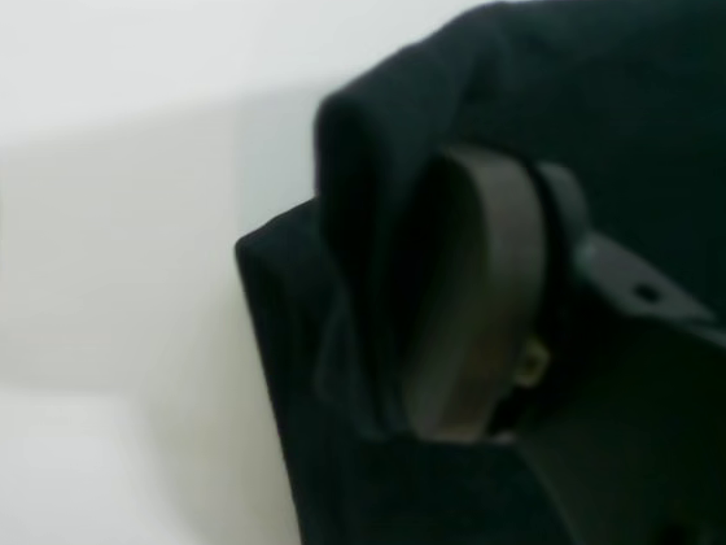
* **farther object (point (90, 72) | point (714, 532)):** point (90, 72)
* **depth of point (665, 7):** 18.7 cm
* **point (572, 117) camera depth:** 18.7 cm
* **point (624, 104) depth estimate:** 18.7 cm
* **shallower of point (676, 437) and point (53, 48):** point (676, 437)
